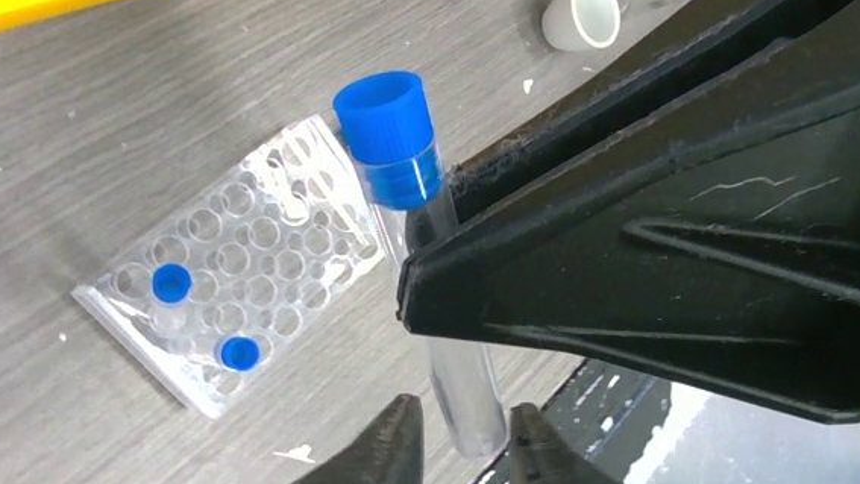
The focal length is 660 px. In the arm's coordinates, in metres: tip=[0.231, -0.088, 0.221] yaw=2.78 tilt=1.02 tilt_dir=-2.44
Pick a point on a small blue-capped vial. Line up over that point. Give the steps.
Small blue-capped vial: pixel (238, 352)
Going straight down, the gripper lands at: (199, 359)
Offset right in the image ≈ -0.007 m (as if seen from straight overhead; perspective puts the point's pixel right of the landing spot)
Offset up in the image ≈ 0.007 m
Image right, in the arm's axes = (cos(yaw), sin(yaw)) = (cos(2.78), sin(2.78)) = (-0.935, 0.354)
Image up, in the arm's axes = (-sin(yaw), cos(yaw)) = (-0.354, -0.935)
Move = offset right · image right + offset up · image up = -0.007 · (-0.935, 0.354) + 0.007 · (-0.354, -0.935) = (0.004, -0.009) m
Target = tip + move = (0.231, -0.088) + (0.004, -0.009) = (0.235, -0.097) m
Length of the move = √(0.004² + (-0.009)²) = 0.010 m
Lined up to begin with (within 0.02 m)? 0.010 < 0.02, so yes
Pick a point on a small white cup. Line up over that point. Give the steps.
Small white cup: pixel (583, 14)
Going straight down, the gripper lands at: (199, 359)
Offset right in the image ≈ 0.238 m
Offset up in the image ≈ 0.218 m
Image right, in the arm's axes = (cos(yaw), sin(yaw)) = (cos(2.78), sin(2.78)) = (-0.935, 0.354)
Image up, in the arm's axes = (-sin(yaw), cos(yaw)) = (-0.354, -0.935)
Move = offset right · image right + offset up · image up = 0.238 · (-0.935, 0.354) + 0.218 · (-0.354, -0.935) = (-0.300, -0.120) m
Target = tip + move = (0.231, -0.088) + (-0.300, -0.120) = (-0.069, -0.208) m
Length of the move = √((-0.300)² + (-0.120)²) = 0.323 m
Lined up to begin with (within 0.02 m)? 0.323 ≥ 0.02, so no
